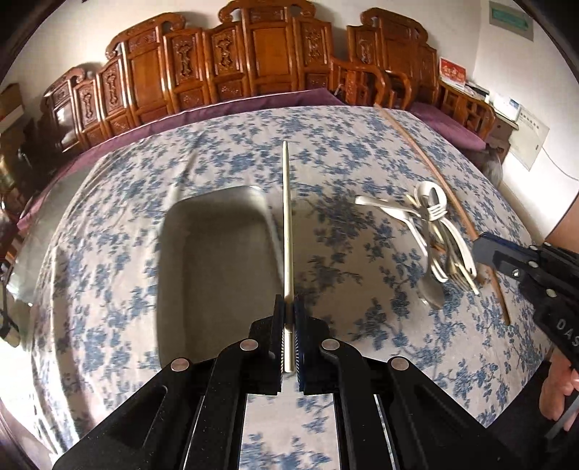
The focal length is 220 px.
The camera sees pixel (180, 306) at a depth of 212mm.
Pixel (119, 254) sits 263mm from the camera.
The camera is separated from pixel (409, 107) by 654mm.
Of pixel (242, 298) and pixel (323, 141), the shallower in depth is pixel (242, 298).
